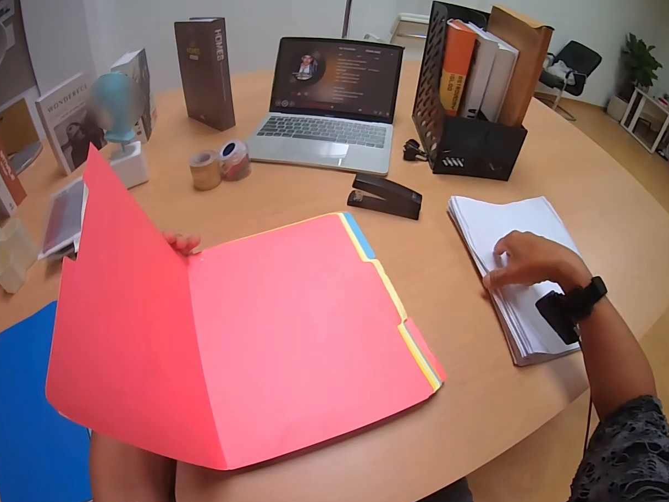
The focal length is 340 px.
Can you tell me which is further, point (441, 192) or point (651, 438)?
point (441, 192)

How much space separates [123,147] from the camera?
558 millimetres

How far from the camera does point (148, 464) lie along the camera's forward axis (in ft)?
0.767

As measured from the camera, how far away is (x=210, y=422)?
29.6 cm

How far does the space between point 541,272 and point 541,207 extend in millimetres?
264

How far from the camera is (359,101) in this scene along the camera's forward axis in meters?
0.751

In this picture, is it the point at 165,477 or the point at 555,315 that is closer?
the point at 165,477

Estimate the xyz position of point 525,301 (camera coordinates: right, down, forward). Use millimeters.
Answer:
(263, 67, 411)

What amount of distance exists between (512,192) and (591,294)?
1.226ft

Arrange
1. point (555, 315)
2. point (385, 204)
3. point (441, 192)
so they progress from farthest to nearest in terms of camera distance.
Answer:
point (441, 192) > point (385, 204) > point (555, 315)

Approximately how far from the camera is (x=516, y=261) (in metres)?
0.371

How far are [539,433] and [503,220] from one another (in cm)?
91.5

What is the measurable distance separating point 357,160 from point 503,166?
0.299m

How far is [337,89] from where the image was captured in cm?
74.7

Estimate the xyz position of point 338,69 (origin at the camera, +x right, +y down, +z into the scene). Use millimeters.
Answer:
(3, -439, 734)

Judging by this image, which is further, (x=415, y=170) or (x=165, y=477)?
(x=415, y=170)

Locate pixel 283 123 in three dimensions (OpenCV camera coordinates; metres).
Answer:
(-0.118, -0.294, 0.736)

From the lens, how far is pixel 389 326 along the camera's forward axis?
38.7 centimetres

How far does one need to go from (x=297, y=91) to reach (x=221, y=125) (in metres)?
0.198

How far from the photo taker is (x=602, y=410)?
26.0 centimetres

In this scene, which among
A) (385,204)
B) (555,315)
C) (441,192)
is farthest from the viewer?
(441,192)

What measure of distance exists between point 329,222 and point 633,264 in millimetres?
622

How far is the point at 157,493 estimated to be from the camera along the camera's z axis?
0.223m
